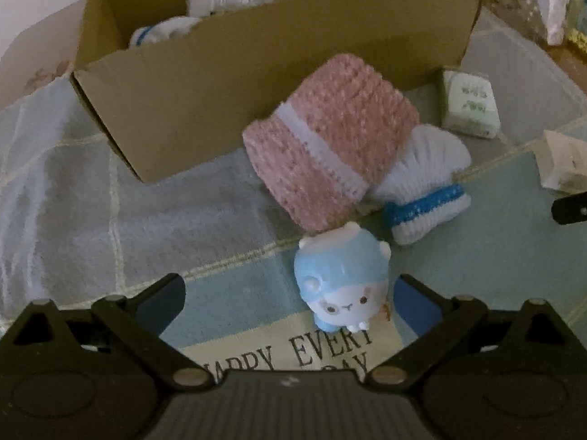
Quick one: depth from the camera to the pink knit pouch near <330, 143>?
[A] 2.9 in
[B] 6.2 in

B

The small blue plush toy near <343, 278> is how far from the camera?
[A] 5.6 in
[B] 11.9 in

A

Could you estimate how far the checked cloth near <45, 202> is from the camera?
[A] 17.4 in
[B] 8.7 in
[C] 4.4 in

B

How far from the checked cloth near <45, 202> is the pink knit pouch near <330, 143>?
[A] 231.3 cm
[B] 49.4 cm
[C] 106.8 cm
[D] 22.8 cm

D

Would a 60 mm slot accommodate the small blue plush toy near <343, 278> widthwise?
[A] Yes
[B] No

A

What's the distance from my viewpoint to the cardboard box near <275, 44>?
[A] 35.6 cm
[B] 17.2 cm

B

